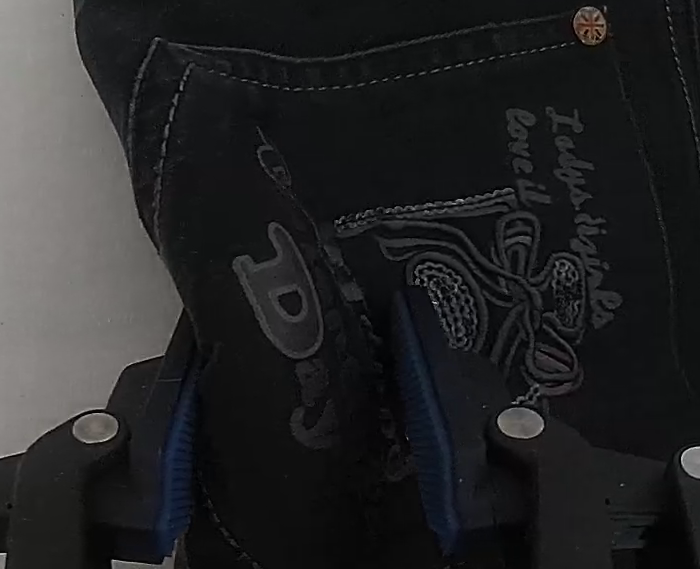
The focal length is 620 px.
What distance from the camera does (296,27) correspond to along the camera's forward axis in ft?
0.417

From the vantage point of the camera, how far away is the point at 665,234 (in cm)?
14.4

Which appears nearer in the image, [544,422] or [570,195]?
[544,422]

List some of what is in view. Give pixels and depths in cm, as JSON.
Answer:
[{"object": "pants", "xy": [426, 124], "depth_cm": 13.3}]

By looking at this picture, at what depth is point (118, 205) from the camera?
150 millimetres

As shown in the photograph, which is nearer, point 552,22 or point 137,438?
point 137,438

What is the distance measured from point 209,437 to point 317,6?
3.69 inches

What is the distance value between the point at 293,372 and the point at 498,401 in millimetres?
35

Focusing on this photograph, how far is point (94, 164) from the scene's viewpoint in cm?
15.0

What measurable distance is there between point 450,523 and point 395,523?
0.041 meters

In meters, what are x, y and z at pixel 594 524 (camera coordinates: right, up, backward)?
(0.028, -0.029, -0.065)

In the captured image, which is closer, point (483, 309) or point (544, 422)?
point (544, 422)

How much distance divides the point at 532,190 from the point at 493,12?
44 mm

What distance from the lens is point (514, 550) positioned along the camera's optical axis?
70mm

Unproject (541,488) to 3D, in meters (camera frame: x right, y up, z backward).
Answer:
(0.023, -0.026, -0.071)

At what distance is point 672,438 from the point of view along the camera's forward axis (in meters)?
0.137

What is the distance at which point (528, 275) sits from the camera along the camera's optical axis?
5.35 inches

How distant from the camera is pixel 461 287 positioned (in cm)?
13.4
